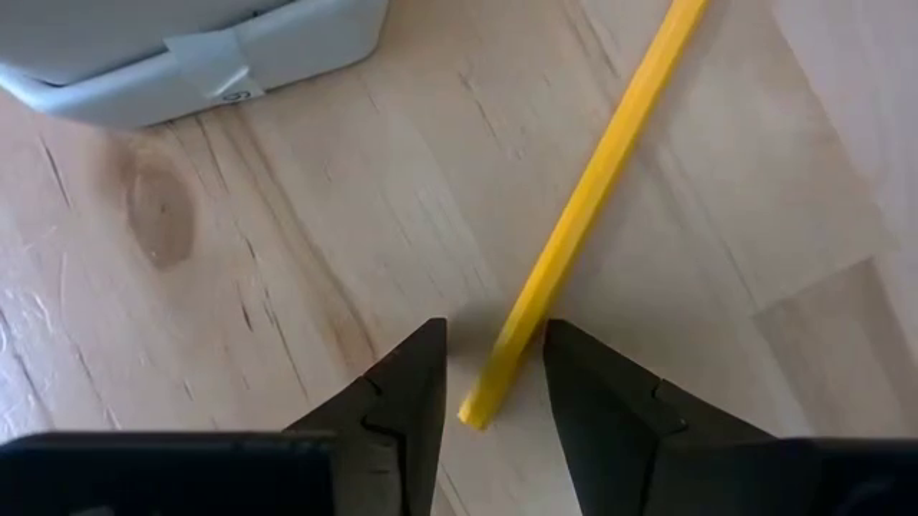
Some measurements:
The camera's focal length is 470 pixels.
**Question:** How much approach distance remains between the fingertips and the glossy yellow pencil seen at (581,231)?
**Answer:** 8mm

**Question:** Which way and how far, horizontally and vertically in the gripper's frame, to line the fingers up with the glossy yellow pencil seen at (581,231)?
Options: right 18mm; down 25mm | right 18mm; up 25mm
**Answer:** right 18mm; up 25mm

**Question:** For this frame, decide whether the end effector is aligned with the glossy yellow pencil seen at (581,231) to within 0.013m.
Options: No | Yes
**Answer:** No

